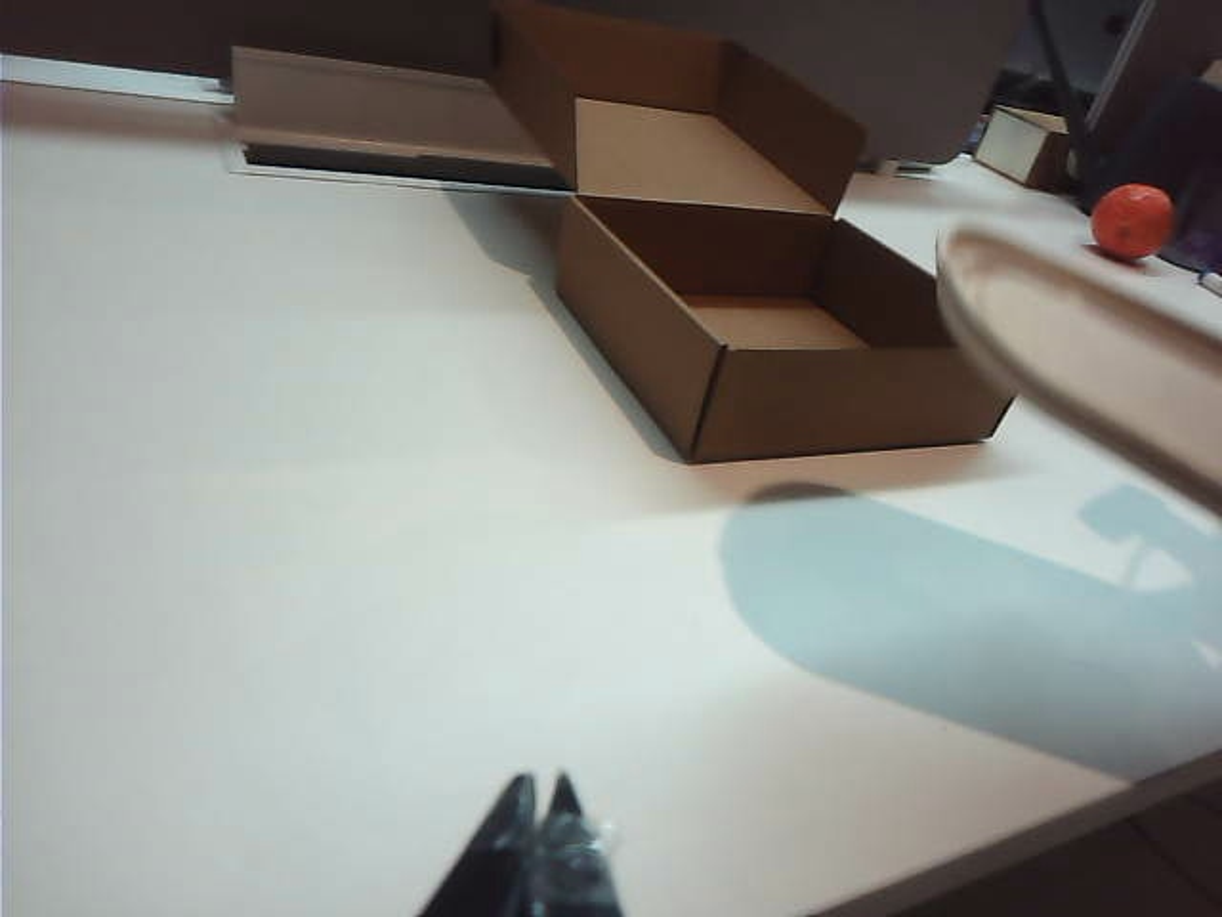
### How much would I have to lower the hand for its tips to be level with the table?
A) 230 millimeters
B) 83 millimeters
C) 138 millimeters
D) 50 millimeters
C

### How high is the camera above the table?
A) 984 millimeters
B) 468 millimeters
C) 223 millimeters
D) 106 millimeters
C

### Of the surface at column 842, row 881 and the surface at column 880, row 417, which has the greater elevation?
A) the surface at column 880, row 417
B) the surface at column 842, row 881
A

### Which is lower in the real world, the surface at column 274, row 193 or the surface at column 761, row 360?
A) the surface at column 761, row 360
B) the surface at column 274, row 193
B

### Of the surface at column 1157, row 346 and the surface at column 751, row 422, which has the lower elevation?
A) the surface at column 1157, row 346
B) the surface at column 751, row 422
B

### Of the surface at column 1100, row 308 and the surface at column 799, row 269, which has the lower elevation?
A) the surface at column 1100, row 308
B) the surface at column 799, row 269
B

